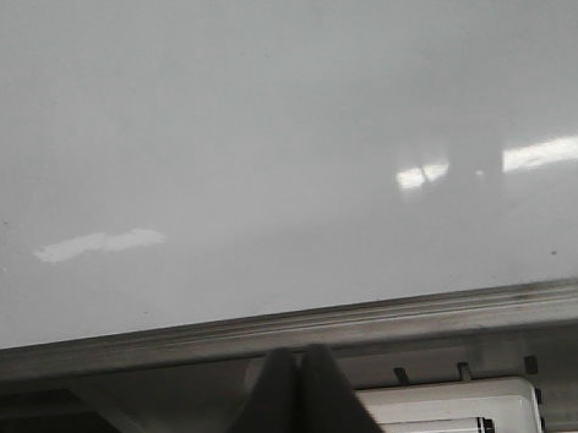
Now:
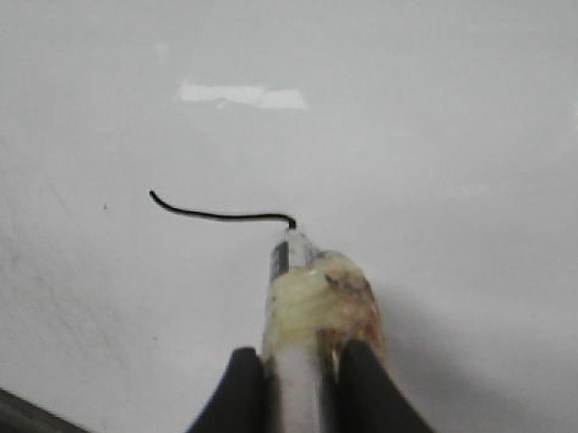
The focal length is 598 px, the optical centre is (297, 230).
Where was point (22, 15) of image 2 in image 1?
out of view
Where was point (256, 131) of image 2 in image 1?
[41, 11]
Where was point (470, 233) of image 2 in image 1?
[191, 15]
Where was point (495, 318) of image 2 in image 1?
[224, 66]
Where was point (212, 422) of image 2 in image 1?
on the gripper
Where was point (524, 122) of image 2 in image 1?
out of view
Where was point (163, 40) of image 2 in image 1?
out of view
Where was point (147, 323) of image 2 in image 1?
out of view
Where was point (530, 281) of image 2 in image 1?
[233, 30]
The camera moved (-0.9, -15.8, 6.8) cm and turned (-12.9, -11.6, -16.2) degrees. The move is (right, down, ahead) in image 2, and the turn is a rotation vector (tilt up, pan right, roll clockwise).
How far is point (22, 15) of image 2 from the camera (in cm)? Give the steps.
In image 1: out of view, so can't triangulate
Depth by eye ≈ 25.0 cm
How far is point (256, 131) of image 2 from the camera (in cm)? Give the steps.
In image 1: (41, 11)
Lens distortion: small
Without the rotation = (41, 11) rotated by (12.9, 11.6, 16.2) degrees = (244, -192)
Parallax in y = -192 − 131 = -323 px
Pixels from centre = -192 − 230 = -422 px
Depth = (focal length × move down − pixels from centre × move ahead) ÷ parallax = (598 × (-15.8) − (-422) × 6.8) ÷ (-323) = (-9448.4 − (-2869.6)) ÷ (-323) = -6578.8 ÷ (-323) = 20.4 cm
